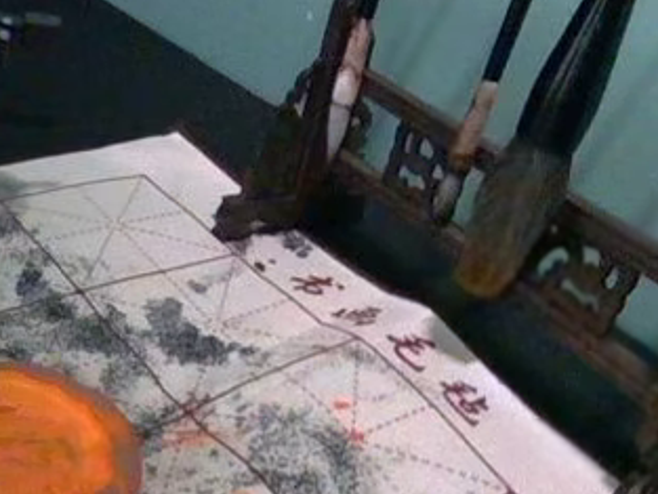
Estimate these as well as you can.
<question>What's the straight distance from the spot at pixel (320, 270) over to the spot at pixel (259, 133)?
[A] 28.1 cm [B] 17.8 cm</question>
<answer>B</answer>
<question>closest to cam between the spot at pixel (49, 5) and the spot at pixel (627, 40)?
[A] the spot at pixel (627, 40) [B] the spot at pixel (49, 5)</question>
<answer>A</answer>
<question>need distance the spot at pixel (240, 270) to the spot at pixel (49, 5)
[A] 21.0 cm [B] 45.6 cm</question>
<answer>B</answer>
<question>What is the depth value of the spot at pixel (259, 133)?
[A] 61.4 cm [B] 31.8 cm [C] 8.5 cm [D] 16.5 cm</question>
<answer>A</answer>
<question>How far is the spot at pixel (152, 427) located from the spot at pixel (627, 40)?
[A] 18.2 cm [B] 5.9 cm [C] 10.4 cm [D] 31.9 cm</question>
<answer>D</answer>
